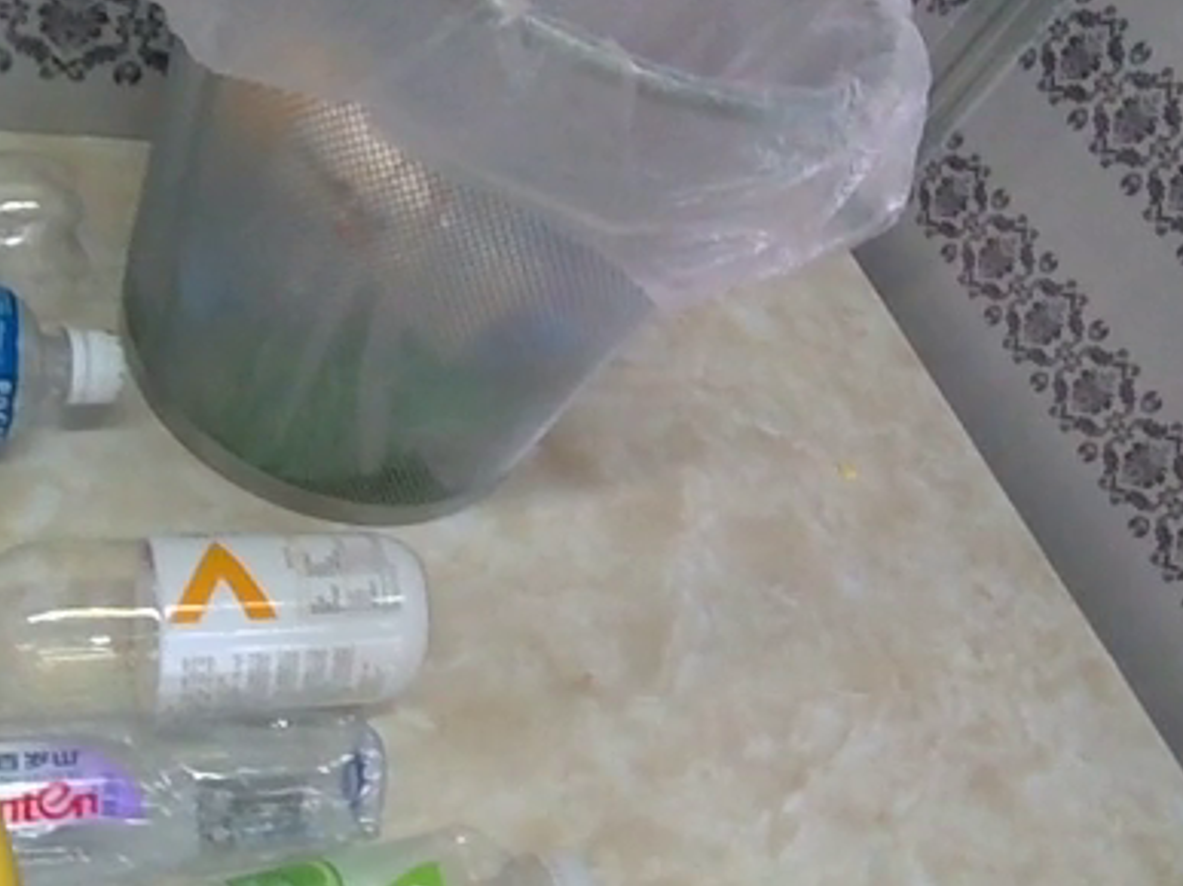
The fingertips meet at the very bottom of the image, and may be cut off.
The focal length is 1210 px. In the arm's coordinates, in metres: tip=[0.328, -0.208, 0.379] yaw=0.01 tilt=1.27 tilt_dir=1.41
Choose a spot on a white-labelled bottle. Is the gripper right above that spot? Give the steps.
White-labelled bottle: at (111, 808)
Spot straight below the gripper: below the picture
Offset right in the picture ≈ -0.010 m
Offset up in the picture ≈ 0.132 m
Picture right, in the arm's axes = (cos(yaw), sin(yaw)) = (cos(0.01), sin(0.01)) = (1.000, 0.010)
Picture up, in the arm's axes = (-sin(yaw), cos(yaw)) = (-0.010, 1.000)
Move = offset right × picture right + offset up × picture up = -0.010 × (1.000, 0.010) + 0.132 × (-0.010, 1.000) = (-0.011, 0.132) m
Goal = tip + move = (0.328, -0.208) + (-0.011, 0.132) = (0.317, -0.076) m
Length of the move = √((-0.011)² + 0.132²) = 0.132 m
Lined up (within 0.02 m)? 0.132 ≥ 0.02, so no
